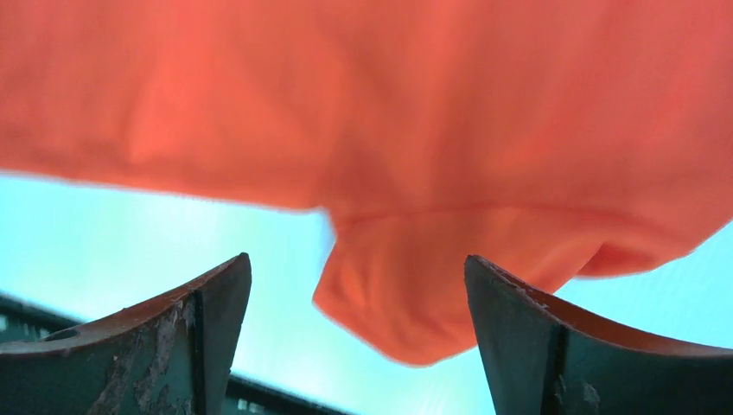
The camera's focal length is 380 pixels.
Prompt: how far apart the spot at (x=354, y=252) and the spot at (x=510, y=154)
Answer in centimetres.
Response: approximately 9.6 cm

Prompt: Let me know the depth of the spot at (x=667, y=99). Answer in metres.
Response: approximately 0.168 m

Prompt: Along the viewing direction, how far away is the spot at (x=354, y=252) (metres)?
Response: approximately 0.208 m

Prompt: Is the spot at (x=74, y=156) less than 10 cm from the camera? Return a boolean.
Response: false

